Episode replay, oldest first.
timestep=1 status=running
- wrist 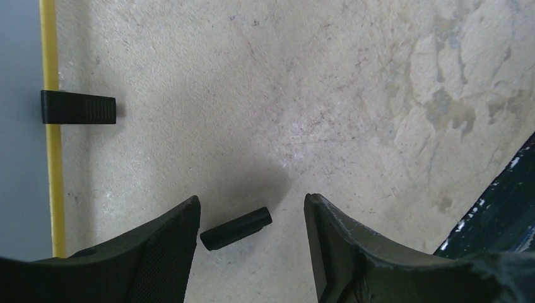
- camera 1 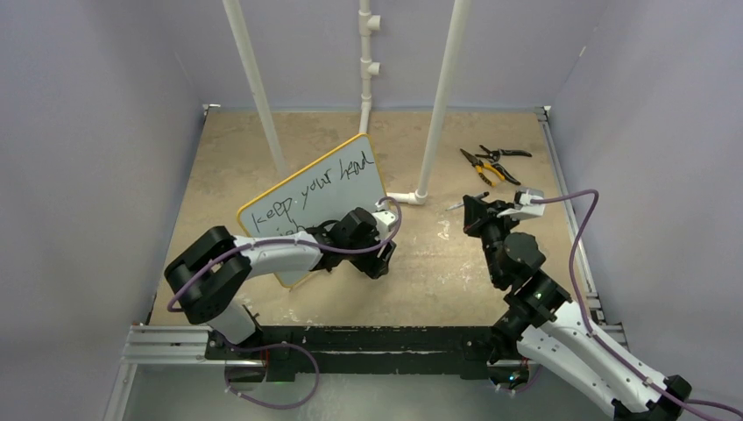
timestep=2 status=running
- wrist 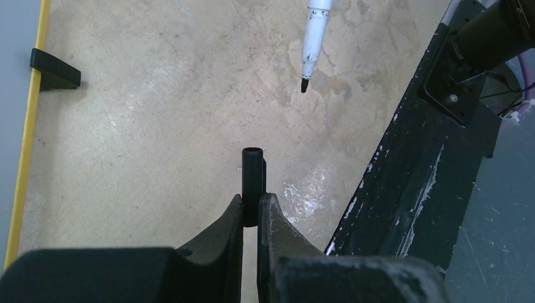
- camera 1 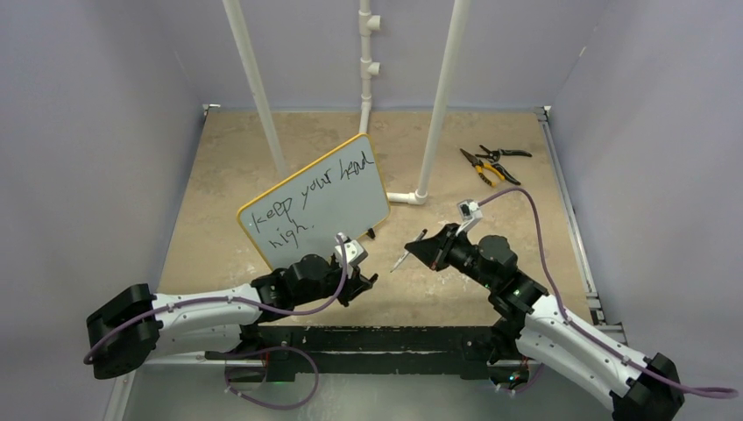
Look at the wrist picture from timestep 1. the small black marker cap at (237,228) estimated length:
4.3 centimetres.
